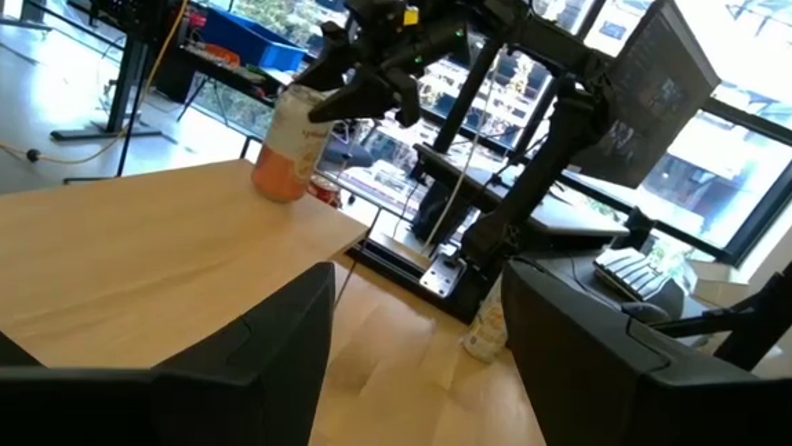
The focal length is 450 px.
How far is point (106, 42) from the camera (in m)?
3.75
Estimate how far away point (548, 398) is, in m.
0.08
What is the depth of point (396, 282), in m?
0.78
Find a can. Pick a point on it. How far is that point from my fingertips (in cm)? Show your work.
Where the fingertips would meet: pixel (416, 280), depth ~ 11.0 cm
Can: pixel (295, 140), depth ~ 46.9 cm
Forward = object depth - fingertip depth = 46.9 - 11.0 = 35.9 cm
Right of the fingertips ~ -9.3 cm
Down from the fingertips ~ -8.4 cm
Straight-line distance = sqrt(forward**2 + right**2 + down**2) = sqrt(35.9**2 + (-9.3)**2 + (-8.4)**2) = 38.0 cm
